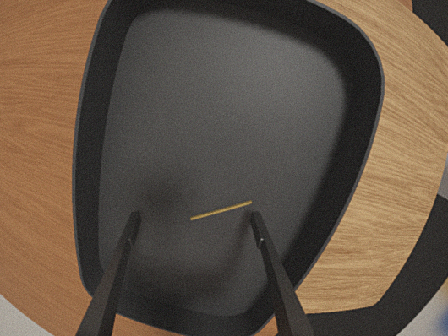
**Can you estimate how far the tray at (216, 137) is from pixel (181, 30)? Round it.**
9 cm.

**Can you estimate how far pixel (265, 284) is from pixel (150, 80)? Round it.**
22 cm.

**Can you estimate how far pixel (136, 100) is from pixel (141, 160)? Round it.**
5 cm.

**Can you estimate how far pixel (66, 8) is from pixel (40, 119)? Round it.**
12 cm.

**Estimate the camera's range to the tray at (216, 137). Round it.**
15 cm.

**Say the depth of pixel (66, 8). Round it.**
11 cm.

